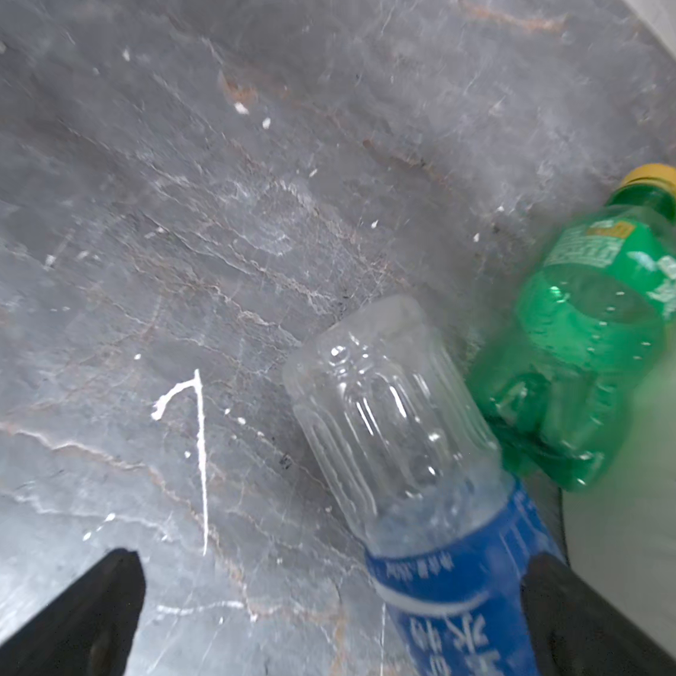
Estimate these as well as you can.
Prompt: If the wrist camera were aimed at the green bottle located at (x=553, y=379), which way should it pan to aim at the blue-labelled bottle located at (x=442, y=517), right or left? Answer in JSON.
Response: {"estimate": "left"}

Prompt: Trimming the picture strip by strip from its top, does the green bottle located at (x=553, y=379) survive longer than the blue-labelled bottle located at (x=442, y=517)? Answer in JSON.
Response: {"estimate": "no"}

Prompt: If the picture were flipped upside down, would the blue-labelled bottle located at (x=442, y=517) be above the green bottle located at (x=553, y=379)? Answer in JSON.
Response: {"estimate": "yes"}

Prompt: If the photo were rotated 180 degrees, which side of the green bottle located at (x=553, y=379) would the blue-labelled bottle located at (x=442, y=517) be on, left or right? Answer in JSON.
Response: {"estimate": "right"}

